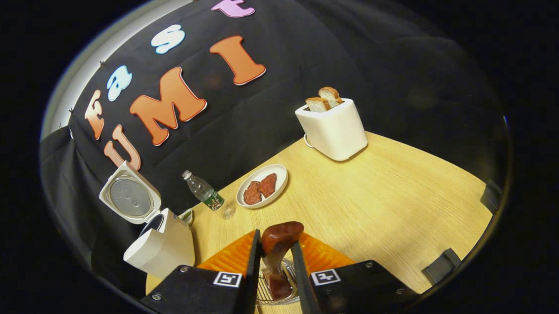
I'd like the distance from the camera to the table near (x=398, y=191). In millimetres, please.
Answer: 237
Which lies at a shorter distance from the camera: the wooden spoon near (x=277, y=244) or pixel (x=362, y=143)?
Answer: wooden spoon near (x=277, y=244)
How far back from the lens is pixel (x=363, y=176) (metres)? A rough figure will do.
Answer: 0.33
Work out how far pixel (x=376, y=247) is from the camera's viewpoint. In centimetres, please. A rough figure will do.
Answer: 18
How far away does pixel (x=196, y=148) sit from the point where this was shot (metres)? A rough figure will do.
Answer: 0.69
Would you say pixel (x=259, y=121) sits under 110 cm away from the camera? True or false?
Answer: true
